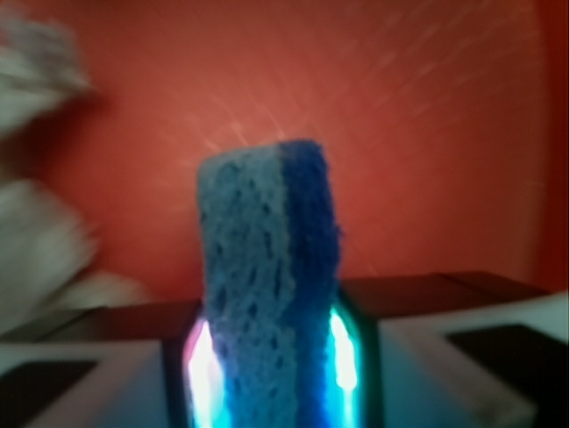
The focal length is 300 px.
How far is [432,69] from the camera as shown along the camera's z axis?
98 millimetres

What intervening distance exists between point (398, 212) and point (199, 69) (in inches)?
3.13

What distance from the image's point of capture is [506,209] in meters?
0.101

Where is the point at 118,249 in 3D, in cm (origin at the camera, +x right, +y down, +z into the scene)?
(-4.7, 1.0, 8.9)

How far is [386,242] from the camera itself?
9.7 centimetres

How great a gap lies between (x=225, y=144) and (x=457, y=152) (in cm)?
8.0

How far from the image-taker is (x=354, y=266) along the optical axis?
0.096 m

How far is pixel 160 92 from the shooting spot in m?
0.090

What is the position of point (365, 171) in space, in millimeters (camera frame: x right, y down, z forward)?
(31, -15, 96)

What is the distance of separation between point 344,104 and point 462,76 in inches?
1.84

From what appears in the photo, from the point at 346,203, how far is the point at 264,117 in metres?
0.038

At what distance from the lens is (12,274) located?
85mm

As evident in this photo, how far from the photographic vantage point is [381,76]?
0.096m

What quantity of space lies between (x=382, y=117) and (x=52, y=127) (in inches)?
4.19

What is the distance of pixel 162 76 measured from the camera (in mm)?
90

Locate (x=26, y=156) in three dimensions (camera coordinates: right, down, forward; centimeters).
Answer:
(-7.7, -1.9, 8.7)

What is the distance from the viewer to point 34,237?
87mm

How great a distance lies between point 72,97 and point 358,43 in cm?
9.4
